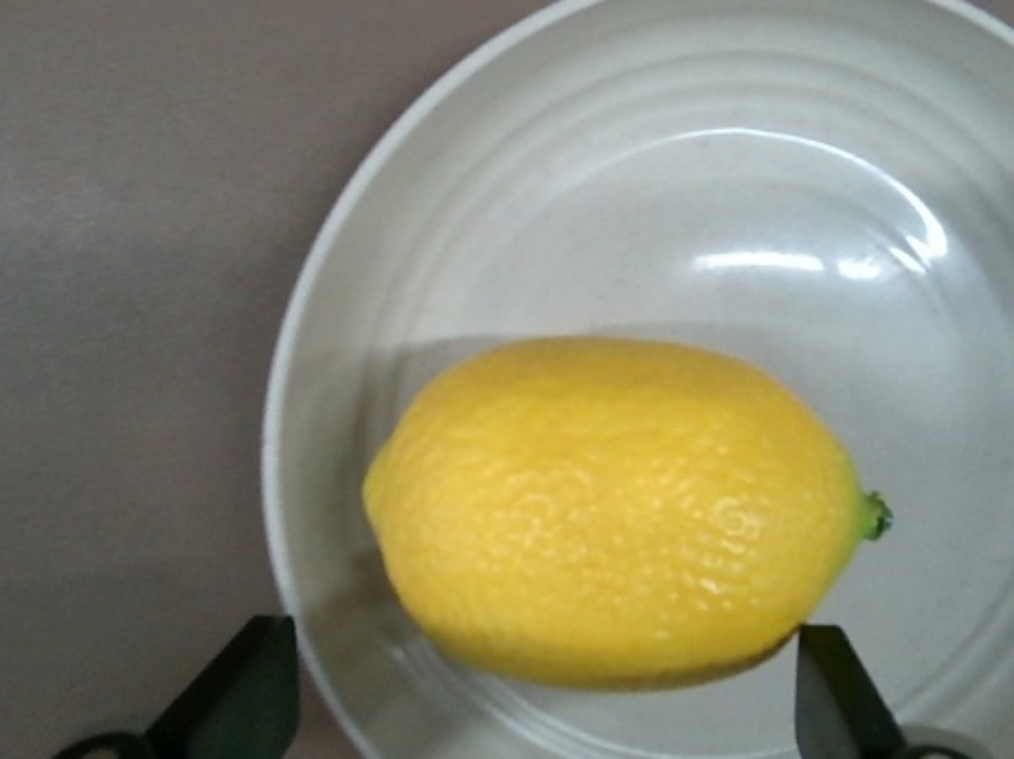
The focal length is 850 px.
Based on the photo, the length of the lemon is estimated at 9.8 cm.
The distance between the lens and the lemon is 13.2 cm.
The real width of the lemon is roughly 5.9 cm.
